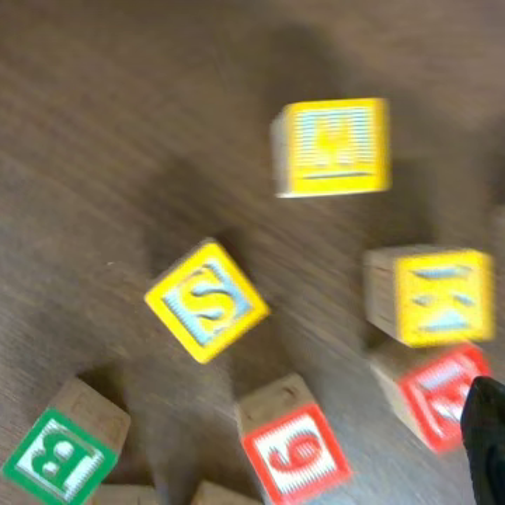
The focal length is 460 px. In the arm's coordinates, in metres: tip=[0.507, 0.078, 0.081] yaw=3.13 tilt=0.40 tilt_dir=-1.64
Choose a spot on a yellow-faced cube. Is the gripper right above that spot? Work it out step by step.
Yellow-faced cube: pixel (205, 300)
Going straight down, the gripper lands at: (207, 343)
Error right in the picture ≈ 0.000 m
Error up in the picture ≈ 0.015 m
Picture right, in the arm's axes = (cos(yaw), sin(yaw)) = (cos(3.13), sin(3.13)) = (-1.000, 0.012)
Picture up, in the arm's axes = (-sin(yaw), cos(yaw)) = (-0.012, -1.000)
Move = error right × picture right + error up × picture up = 0.000 × (-1.000, 0.012) + 0.015 × (-0.012, -1.000) = (0.000, -0.015) m
Goal = tip + move = (0.507, 0.078) + (0.000, -0.015) = (0.507, 0.063) m
Length of the move = √(0.000² + (-0.015)²) = 0.015 m
Lined up (within 0.02 m)? 0.015 < 0.02, so yes
